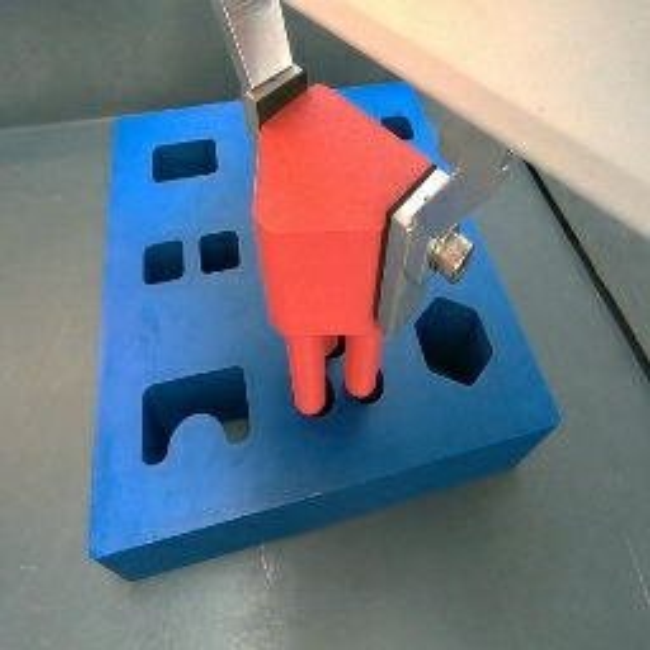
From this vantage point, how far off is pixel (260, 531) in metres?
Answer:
around 0.199 m
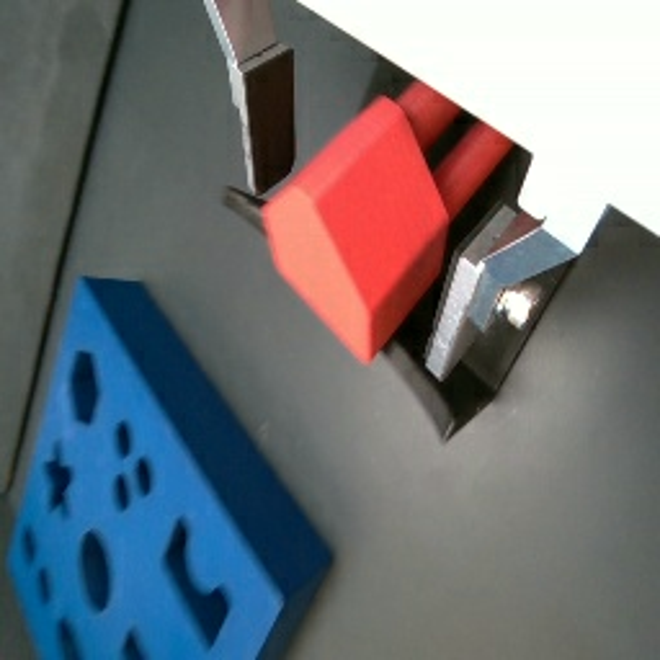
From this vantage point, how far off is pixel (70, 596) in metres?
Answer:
around 0.302 m
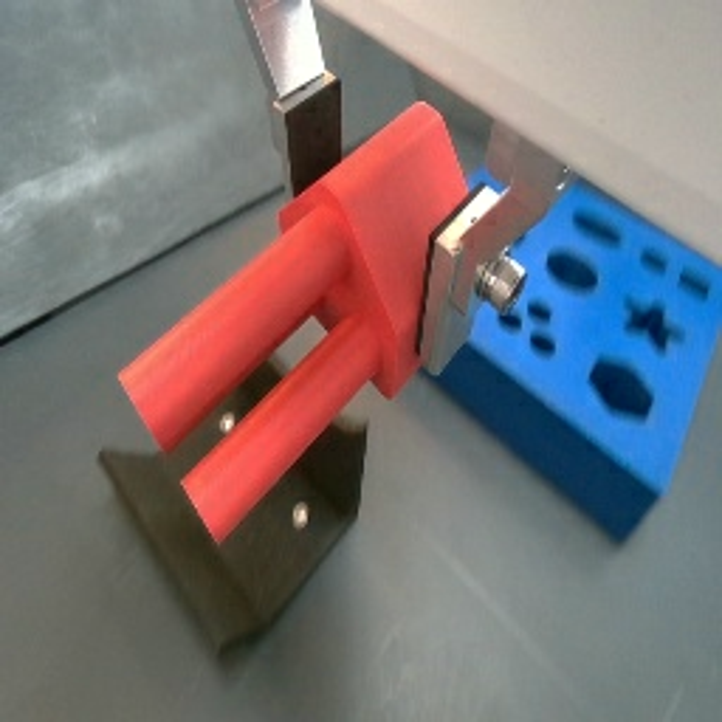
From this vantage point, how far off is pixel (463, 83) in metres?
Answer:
around 0.078 m
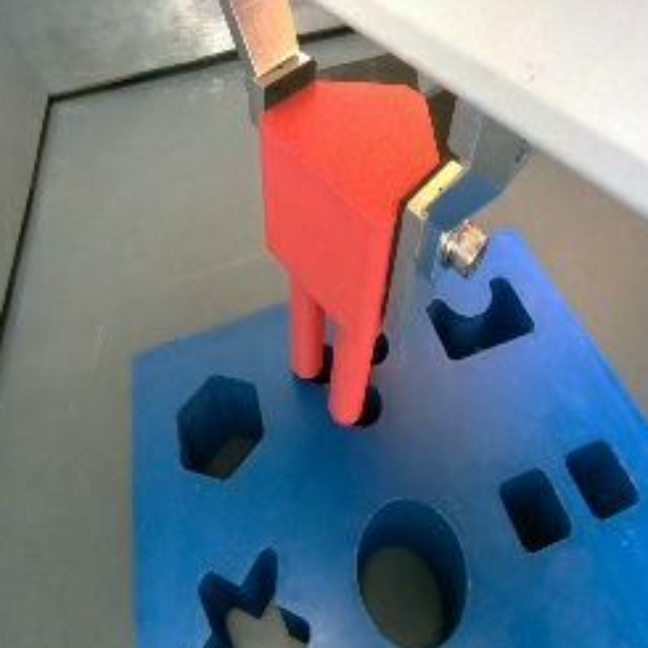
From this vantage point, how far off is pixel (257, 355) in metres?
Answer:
around 0.216 m
